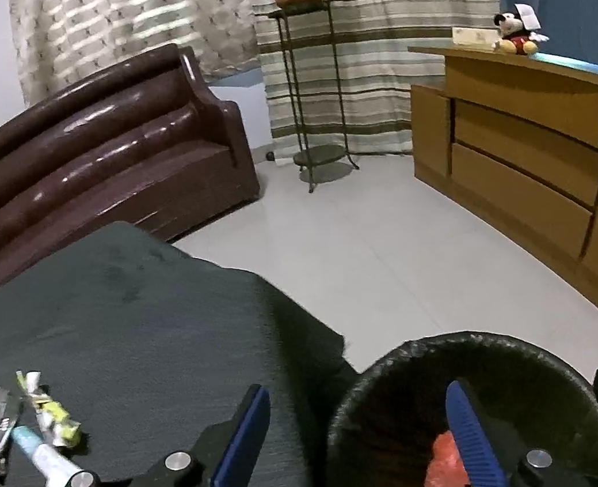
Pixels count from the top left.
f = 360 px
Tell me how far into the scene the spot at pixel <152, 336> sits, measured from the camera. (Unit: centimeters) Roughly 22.0 cm from the viewpoint.
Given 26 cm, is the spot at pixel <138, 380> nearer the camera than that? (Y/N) Y.
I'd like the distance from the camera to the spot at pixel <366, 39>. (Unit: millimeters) Estimated at 1648 mm.
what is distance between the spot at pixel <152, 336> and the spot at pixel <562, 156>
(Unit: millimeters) About 1029 mm apart.
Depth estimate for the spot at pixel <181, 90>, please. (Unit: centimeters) The depth is 187.1 cm.
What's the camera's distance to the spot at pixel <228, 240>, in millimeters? Roughly 1537 mm.
